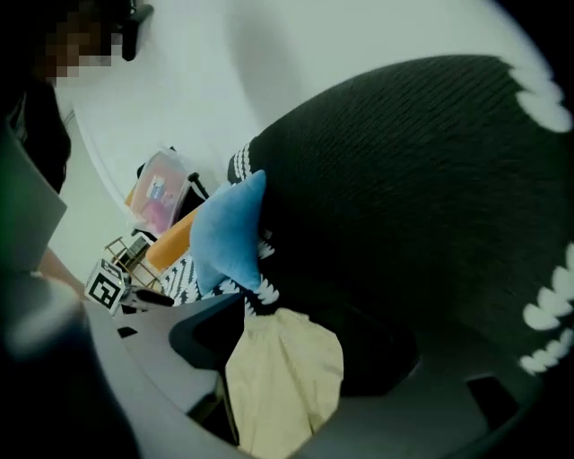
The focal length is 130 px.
Point (349, 123) lies at roughly 9.9 centimetres from the camera.
The distance separating point (358, 115) and point (363, 127) is roughly 1.3 centimetres.
From the lens, point (363, 127) is about 9.1 centimetres away.
The photo places point (271, 154) at a depth of 22.6 centimetres.
From the camera's viewpoint, the farther of point (295, 318) and point (356, 129) is point (295, 318).
The distance of point (295, 318) from point (242, 260) is about 13.5 centimetres.
